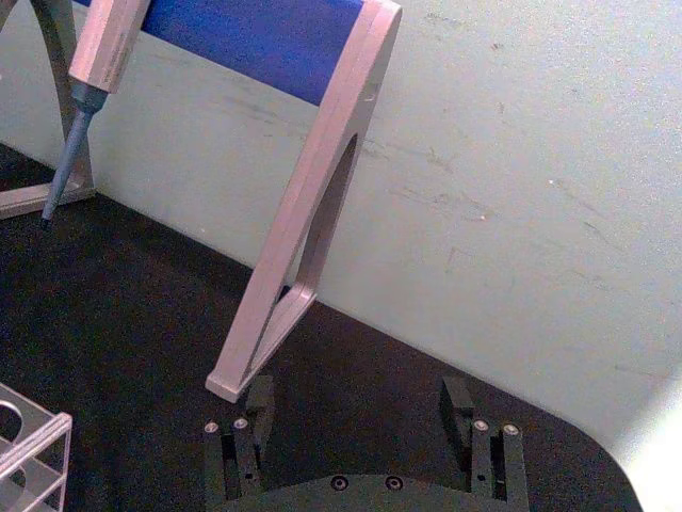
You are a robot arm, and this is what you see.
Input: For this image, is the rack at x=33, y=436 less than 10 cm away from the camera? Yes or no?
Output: No.
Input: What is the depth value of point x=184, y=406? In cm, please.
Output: 28.3
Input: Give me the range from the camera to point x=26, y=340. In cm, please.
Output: 28.3
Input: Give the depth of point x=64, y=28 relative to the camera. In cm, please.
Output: 35.9
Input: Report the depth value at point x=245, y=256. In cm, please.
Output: 47.0
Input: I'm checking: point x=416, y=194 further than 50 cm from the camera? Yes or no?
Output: No.
